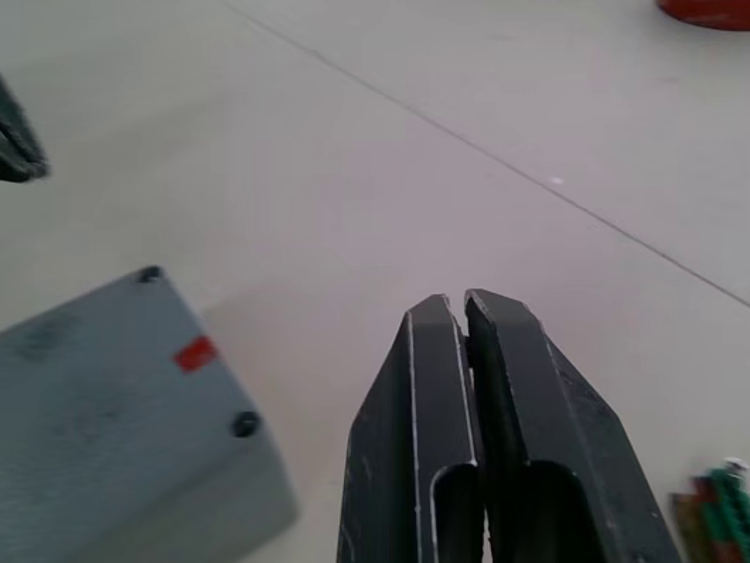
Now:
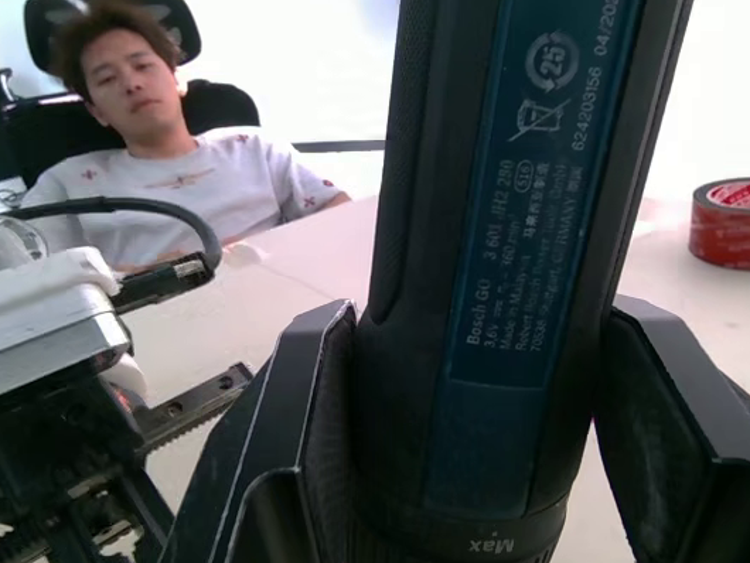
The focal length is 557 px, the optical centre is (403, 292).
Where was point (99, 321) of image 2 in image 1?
out of view
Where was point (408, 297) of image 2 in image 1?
moved
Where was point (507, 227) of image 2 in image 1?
moved
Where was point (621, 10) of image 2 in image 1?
moved
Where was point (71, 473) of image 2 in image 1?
out of view
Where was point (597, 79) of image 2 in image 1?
moved
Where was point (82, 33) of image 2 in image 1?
out of view
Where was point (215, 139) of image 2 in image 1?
out of view
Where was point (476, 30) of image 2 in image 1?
moved
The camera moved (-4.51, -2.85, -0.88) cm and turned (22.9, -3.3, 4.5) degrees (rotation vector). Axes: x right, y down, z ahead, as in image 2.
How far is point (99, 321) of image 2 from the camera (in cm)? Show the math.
Match in image 1: out of view, so can't triangulate
Depth ≈ 11.6 cm
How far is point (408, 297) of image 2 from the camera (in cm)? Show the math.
Match in image 1: it moved, so can't triangulate
Depth ≈ 7.3 cm
